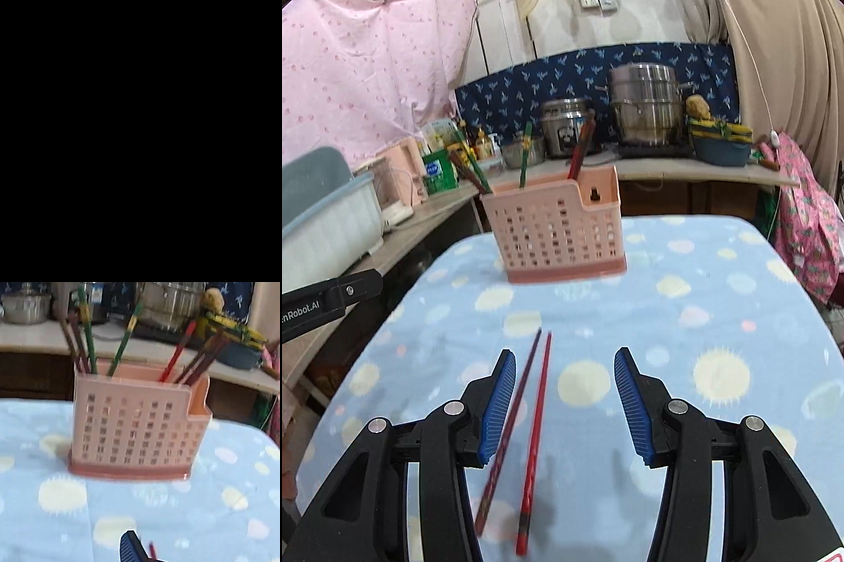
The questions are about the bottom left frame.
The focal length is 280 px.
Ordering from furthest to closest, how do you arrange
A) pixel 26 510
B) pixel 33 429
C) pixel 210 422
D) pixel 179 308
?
pixel 179 308 → pixel 210 422 → pixel 33 429 → pixel 26 510

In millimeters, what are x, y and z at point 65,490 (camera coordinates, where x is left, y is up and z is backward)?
(94, -87, -341)

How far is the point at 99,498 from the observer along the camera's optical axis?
343 millimetres

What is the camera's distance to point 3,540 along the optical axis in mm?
253

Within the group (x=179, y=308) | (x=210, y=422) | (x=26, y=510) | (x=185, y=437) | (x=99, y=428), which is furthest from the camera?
(x=179, y=308)

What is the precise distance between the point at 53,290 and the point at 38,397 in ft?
1.40

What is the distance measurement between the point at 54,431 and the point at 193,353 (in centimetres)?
68.5

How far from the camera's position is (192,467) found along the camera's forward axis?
1.462 ft

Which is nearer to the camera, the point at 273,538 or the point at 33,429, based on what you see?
the point at 273,538

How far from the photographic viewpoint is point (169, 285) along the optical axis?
0.89 meters

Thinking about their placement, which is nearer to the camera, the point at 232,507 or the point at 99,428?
the point at 99,428

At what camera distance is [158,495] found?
14.69 inches

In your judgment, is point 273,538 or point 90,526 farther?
point 273,538

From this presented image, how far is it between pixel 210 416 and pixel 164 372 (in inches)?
3.34

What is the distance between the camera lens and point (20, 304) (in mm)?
873

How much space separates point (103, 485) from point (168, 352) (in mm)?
646

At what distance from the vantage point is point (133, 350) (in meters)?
0.84

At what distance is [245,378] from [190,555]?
736 millimetres

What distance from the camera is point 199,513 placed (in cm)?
35.9

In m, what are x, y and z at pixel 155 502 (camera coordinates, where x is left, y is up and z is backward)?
(-0.022, -0.105, -0.360)

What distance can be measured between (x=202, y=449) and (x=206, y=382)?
0.493 feet

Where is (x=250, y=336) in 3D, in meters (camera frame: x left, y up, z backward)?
(-0.394, 0.297, -0.886)

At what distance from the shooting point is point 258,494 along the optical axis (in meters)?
0.43
